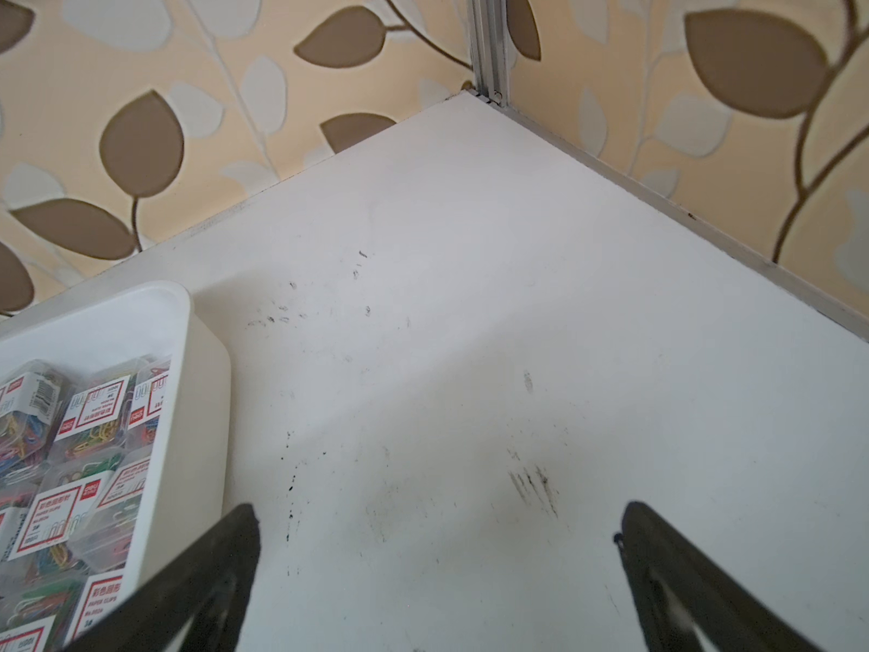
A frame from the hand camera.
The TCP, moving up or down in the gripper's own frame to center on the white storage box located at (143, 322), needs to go 4 cm down.
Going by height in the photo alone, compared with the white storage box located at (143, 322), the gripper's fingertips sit lower.
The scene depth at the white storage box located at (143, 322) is 29 cm.
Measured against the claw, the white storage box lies left.
